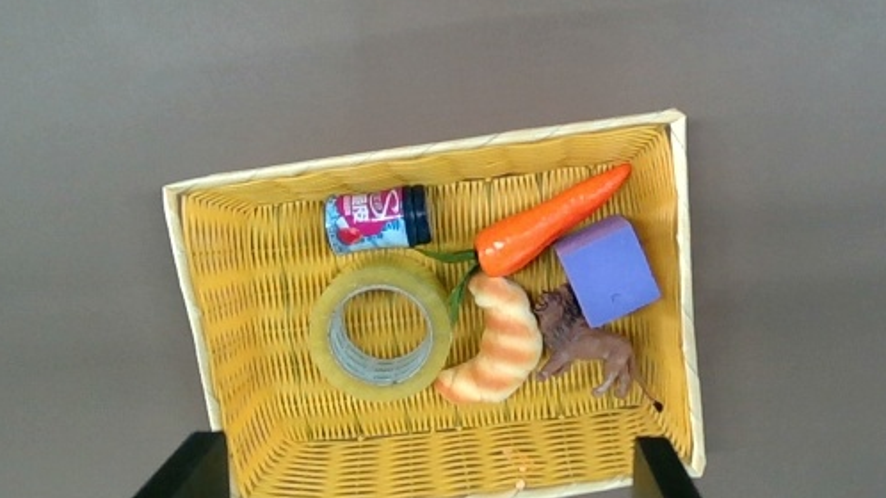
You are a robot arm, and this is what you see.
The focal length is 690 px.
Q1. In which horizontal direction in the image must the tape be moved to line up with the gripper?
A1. Right.

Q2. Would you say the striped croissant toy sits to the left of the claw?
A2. No.

